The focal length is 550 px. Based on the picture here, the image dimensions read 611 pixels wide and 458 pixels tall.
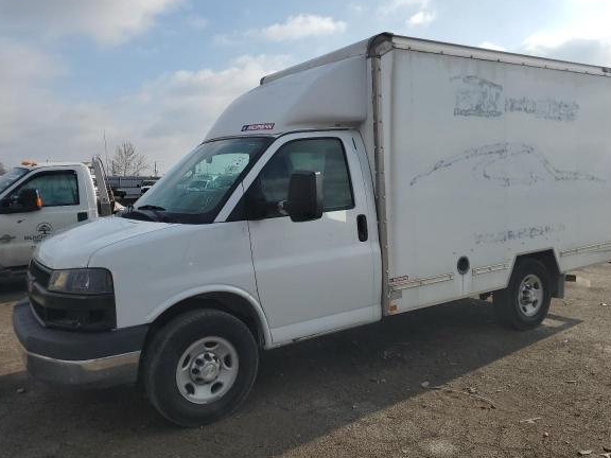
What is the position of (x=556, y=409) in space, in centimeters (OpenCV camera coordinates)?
(195, 140, 423)

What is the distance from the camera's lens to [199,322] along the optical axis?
12.9ft

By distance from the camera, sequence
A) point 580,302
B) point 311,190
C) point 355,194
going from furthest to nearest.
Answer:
point 580,302, point 355,194, point 311,190

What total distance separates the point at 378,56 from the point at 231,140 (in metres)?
1.45

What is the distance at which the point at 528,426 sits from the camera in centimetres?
398

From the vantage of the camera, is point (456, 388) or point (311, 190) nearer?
point (311, 190)

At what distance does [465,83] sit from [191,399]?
12.4ft

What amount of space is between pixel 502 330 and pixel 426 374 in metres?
1.75

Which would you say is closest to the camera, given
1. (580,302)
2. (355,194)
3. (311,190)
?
(311,190)

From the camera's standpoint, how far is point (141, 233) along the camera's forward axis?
3907 mm

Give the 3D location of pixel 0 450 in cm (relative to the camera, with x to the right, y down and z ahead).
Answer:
(-209, 152, 382)

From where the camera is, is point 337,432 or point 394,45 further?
point 394,45

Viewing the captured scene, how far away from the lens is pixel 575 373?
4.94 metres

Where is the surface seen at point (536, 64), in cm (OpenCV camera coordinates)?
(250, -179, 588)

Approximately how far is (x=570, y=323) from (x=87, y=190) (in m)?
7.38

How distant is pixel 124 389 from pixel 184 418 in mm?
1097

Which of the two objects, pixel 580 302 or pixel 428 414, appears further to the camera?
pixel 580 302

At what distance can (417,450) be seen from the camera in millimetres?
3686

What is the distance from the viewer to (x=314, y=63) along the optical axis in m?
5.22

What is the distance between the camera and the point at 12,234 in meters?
8.48

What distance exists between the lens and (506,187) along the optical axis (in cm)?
566

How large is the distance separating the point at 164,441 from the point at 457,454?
2003 mm

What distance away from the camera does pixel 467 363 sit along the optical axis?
208 inches
